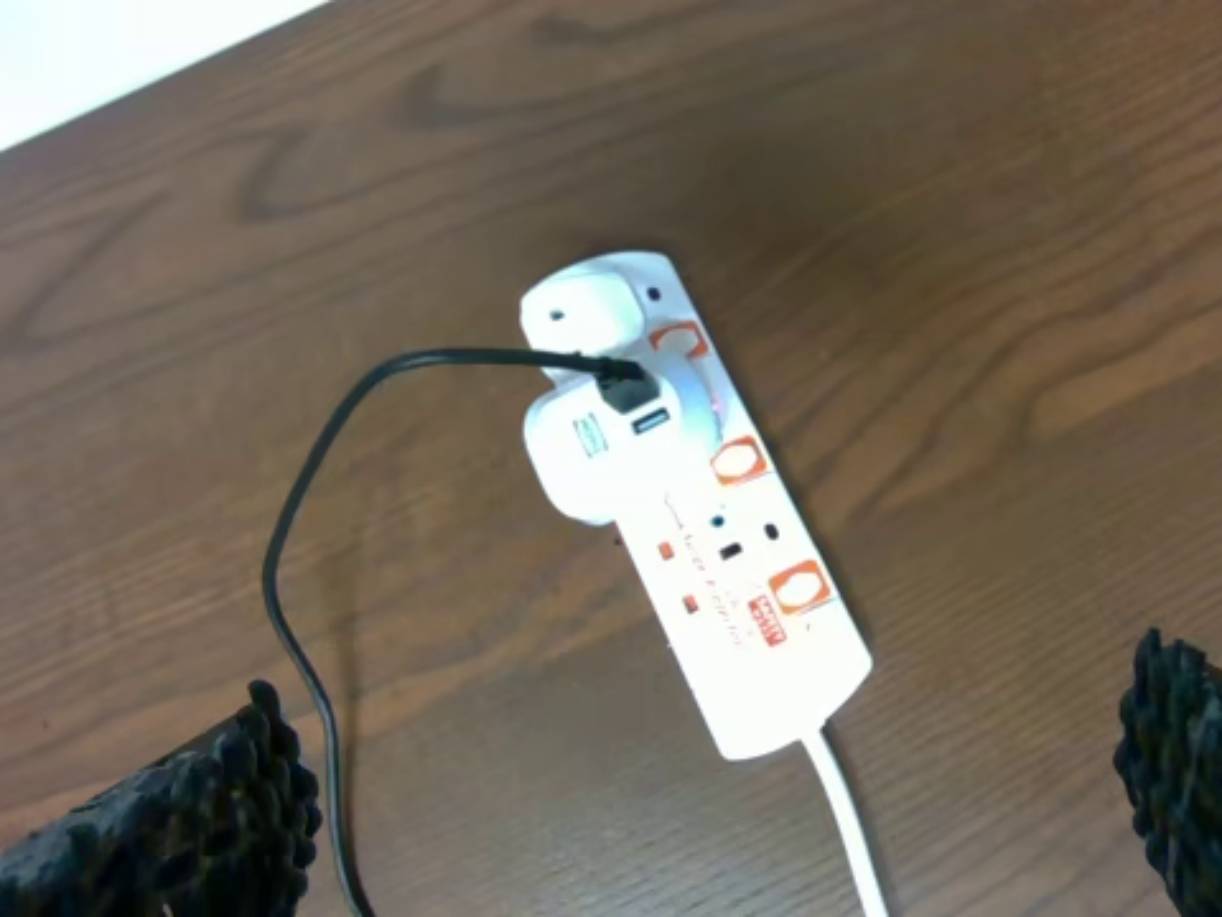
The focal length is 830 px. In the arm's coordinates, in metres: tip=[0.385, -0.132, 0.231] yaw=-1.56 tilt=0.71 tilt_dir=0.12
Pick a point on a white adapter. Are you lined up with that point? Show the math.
White adapter: pixel (653, 462)
Going straight down, the gripper lands at: (745, 709)
Gap right in the image: about -0.030 m
Gap up in the image: about 0.084 m
Image right, in the arm's axes = (cos(yaw), sin(yaw)) = (cos(-1.56), sin(-1.56)) = (0.011, -1.000)
Image up, in the arm's axes = (-sin(yaw), cos(yaw)) = (1.000, 0.011)
Move = gap right * image right + gap up * image up = -0.030 * (0.011, -1.000) + 0.084 * (1.000, 0.011) = (0.084, 0.031) m
Target = tip + move = (0.385, -0.132) + (0.084, 0.031) = (0.469, -0.101) m
Length of the move = sqrt(0.084^2 + 0.031^2) = 0.090 m
Lined up (within 0.02 m)? 0.090 >= 0.02, so no
